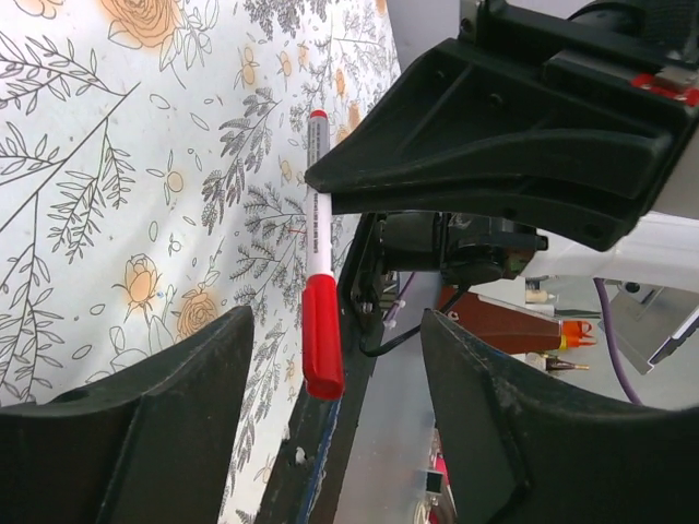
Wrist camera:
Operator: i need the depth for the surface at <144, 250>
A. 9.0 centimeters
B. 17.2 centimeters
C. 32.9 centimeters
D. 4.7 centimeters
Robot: B
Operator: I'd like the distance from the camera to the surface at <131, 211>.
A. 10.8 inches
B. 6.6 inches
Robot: B
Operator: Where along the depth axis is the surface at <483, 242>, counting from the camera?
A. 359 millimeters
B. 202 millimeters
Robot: A
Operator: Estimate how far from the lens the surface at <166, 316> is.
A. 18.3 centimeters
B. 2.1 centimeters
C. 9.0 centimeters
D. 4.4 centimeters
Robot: A
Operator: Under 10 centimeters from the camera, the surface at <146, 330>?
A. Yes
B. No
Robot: B
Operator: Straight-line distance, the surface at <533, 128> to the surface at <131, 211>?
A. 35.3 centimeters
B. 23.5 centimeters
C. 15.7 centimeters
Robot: C
